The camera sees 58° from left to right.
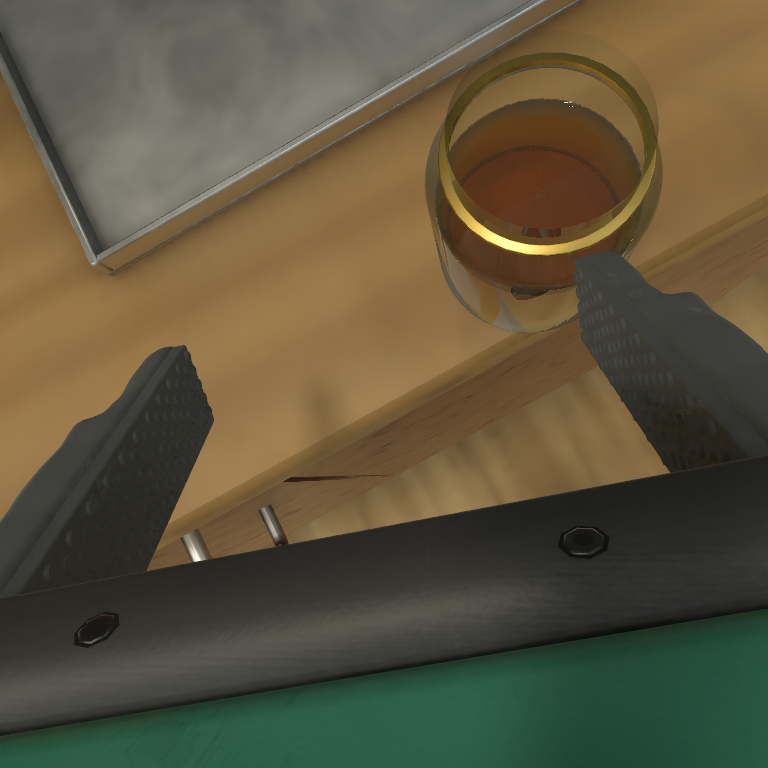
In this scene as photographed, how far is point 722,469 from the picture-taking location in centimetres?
7.2

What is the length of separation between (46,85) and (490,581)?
0.368 m

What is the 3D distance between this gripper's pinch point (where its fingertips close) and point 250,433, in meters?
0.141

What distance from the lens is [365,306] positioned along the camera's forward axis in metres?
0.309

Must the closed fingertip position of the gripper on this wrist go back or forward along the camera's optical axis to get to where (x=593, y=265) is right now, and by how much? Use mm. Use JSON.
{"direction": "back", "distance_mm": 19}

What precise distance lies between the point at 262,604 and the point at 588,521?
3.4 cm

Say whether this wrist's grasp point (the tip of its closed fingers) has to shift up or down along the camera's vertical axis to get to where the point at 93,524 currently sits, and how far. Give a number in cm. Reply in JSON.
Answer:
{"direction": "down", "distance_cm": 3.6}

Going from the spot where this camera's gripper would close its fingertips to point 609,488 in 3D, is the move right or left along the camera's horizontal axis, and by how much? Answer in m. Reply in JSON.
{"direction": "right", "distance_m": 0.024}

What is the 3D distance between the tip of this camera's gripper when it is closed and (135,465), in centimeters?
7.2

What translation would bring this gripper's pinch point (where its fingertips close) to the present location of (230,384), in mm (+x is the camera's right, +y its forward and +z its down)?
(-69, 128, 11)

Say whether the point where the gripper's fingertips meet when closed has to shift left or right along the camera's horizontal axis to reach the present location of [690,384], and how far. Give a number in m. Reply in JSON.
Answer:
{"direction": "right", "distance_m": 0.048}

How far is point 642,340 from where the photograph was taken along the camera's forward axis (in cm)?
12.9

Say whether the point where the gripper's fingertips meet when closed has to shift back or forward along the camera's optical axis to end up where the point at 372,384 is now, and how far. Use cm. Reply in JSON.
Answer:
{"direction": "forward", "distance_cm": 11.9}

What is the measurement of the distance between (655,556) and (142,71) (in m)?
0.349

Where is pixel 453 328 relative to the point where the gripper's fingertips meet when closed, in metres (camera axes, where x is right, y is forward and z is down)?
(0.030, 0.116, -0.013)

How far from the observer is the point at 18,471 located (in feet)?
1.062

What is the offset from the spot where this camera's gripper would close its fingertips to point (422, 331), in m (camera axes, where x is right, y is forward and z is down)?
(0.017, 0.118, -0.012)

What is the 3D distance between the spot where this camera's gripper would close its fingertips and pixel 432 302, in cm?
12.4

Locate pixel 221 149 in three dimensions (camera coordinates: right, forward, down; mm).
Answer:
(-76, 324, -109)

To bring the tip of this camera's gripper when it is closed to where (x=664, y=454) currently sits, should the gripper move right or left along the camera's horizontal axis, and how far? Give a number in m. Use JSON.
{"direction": "right", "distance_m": 0.051}
